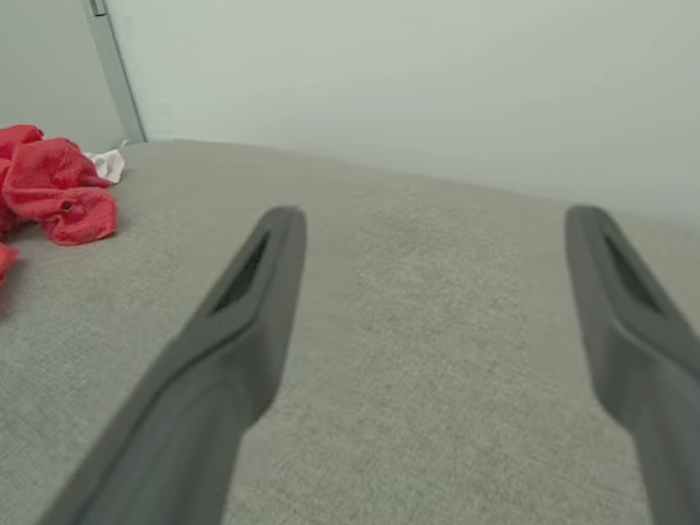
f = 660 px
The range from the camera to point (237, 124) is 93 cm.
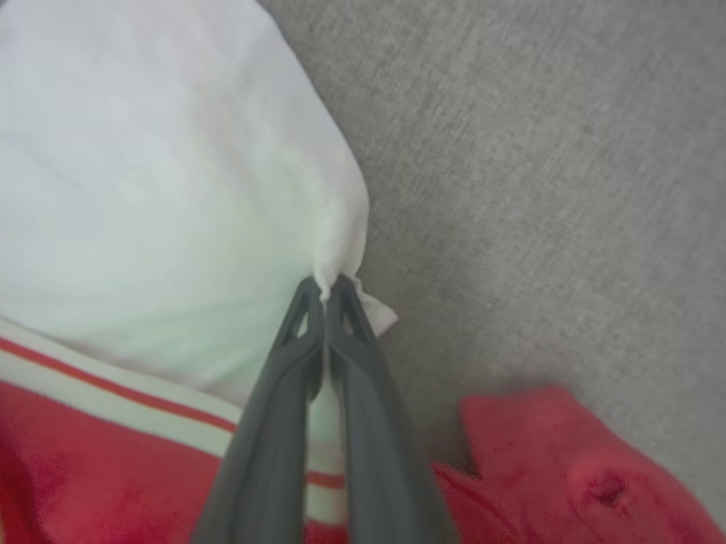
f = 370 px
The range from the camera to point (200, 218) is 9 cm.
